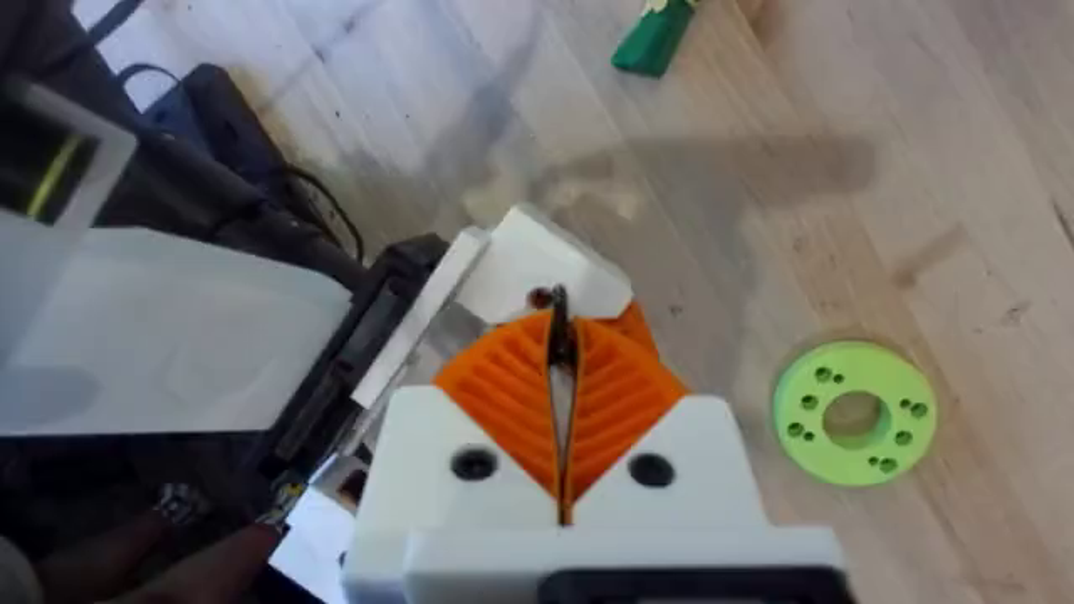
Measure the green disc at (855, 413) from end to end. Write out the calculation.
Real size ≈ 9.0 cm
Endpoints: (855, 341), (855, 485)
Apparent size = 485 - 341 = 144 px
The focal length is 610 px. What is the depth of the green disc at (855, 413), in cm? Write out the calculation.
Depth = focal length × real size / apparent size = 610 × 9.0 / 144 = 38.1 cm
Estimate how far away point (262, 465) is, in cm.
22.6
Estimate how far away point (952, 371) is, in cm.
36.7
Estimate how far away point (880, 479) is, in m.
0.369
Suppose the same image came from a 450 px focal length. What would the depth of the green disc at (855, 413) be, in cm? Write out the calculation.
Depth = focal length × real size / apparent size = 450 × 9.0 / 144 = 28.1 cm
